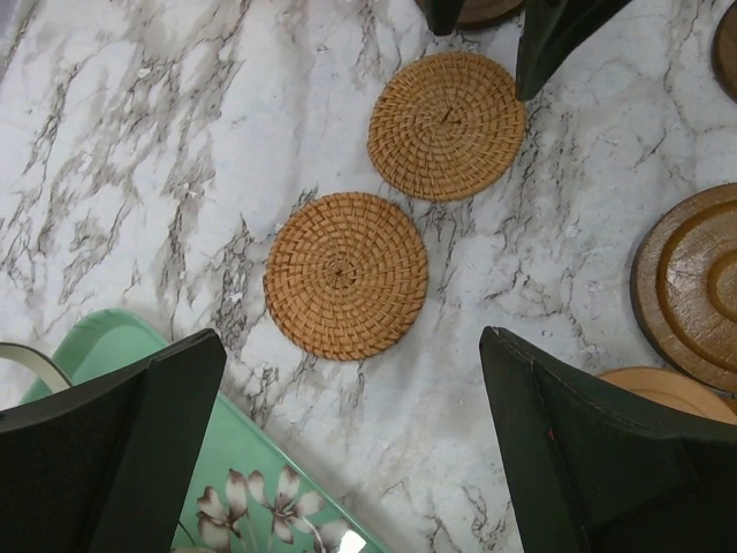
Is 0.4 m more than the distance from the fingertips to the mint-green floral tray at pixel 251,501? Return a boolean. True
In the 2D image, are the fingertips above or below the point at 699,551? Above
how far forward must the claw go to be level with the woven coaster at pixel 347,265 ~4.3 in
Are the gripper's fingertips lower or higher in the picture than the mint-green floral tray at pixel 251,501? Higher
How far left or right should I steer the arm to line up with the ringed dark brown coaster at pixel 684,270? Right 6.7 in
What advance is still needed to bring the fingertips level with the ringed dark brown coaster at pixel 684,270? ~2.8 in
